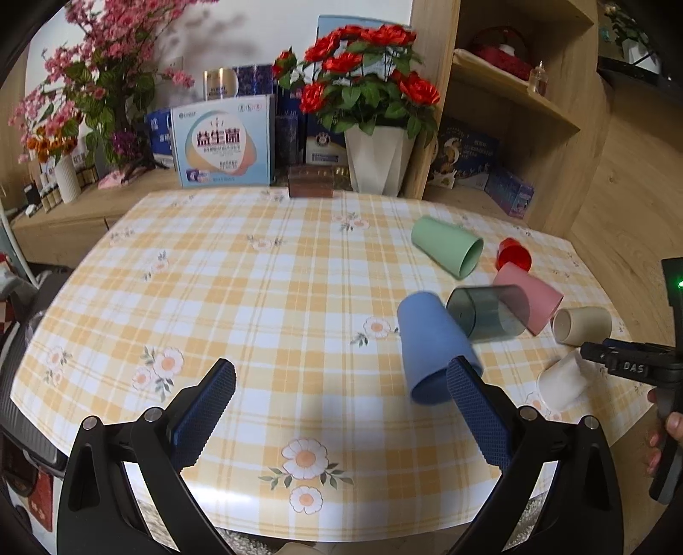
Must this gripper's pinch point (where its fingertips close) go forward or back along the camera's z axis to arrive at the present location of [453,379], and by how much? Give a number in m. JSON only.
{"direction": "back", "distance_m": 0.029}

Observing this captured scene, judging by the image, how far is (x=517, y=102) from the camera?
0.523 metres

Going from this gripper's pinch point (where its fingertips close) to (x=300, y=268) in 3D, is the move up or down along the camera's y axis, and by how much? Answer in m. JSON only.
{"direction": "up", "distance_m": 0.055}

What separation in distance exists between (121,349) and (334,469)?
0.268 metres

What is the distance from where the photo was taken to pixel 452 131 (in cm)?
61.2

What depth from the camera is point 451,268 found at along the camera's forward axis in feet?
1.179

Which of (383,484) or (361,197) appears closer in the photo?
(383,484)

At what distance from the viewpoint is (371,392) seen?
0.772 feet

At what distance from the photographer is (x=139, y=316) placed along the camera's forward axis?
0.261m

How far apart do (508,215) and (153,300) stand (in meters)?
0.891

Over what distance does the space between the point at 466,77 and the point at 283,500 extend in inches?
32.43

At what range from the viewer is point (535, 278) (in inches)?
11.80

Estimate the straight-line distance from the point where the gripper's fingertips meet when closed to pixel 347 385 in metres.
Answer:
0.125

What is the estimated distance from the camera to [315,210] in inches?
19.03

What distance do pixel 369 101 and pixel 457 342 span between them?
1.229 feet

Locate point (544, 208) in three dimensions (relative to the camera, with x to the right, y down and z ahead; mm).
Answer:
(593, -216, 568)

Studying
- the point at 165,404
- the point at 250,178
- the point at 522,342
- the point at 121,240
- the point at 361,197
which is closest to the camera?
the point at 165,404

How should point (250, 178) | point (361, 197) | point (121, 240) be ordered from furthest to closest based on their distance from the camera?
point (250, 178) → point (361, 197) → point (121, 240)

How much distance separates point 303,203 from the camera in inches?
19.72

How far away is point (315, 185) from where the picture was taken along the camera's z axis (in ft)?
1.629

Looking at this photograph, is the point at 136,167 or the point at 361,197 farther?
the point at 136,167

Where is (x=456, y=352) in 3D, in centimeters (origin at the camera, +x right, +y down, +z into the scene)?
(9.5, 5.7, 19.6)

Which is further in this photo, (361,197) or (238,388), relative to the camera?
(361,197)

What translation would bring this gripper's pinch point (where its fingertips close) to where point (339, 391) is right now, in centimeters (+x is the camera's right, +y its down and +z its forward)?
(0.0, 6.7, 10.3)

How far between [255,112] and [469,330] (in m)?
0.606

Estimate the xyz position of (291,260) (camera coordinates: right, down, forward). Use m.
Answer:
(-0.068, -0.033, 0.368)

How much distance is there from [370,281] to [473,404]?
0.274 meters
